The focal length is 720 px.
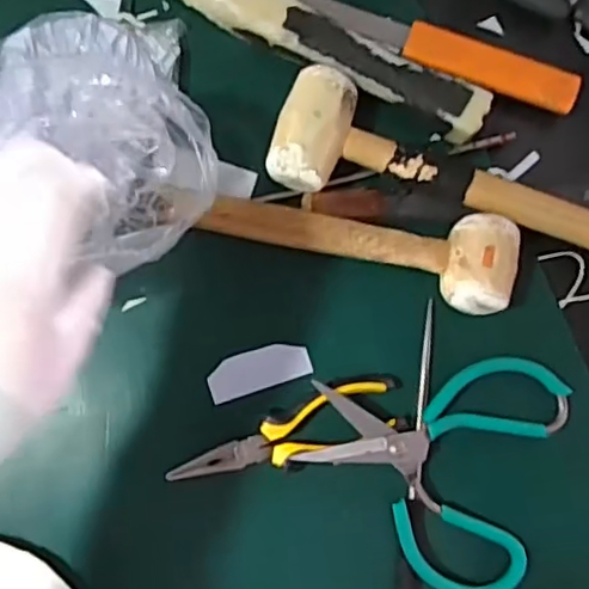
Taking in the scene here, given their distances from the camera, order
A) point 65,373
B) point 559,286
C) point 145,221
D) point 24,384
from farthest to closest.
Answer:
point 559,286, point 145,221, point 65,373, point 24,384

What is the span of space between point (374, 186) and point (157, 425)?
220 mm

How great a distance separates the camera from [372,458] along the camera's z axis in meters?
0.461

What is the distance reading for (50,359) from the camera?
289 millimetres

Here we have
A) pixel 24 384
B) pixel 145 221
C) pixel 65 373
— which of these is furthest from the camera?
pixel 145 221

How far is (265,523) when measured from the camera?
0.491m

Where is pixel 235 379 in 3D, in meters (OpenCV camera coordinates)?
(-0.041, 0.059, 0.484)

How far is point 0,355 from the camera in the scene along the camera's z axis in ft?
0.879

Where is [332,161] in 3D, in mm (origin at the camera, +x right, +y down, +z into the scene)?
(23, -84, 473)

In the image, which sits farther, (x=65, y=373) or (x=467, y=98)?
(x=467, y=98)

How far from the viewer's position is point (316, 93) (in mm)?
470

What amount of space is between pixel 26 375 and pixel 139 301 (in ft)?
0.696

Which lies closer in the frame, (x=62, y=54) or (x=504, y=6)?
(x=62, y=54)

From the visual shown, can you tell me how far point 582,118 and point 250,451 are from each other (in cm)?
32.1

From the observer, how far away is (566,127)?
20.69 inches

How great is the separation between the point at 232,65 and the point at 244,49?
0.014m

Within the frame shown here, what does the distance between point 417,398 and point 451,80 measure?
209 mm

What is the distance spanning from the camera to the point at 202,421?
49.1cm

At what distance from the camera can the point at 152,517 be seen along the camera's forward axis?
0.480 metres

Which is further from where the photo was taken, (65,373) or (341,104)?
(341,104)

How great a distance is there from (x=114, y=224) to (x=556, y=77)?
31.5 cm

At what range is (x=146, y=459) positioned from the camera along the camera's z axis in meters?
0.484

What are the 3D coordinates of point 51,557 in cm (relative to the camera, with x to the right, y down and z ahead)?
(-16.8, 18.3, 47.0)
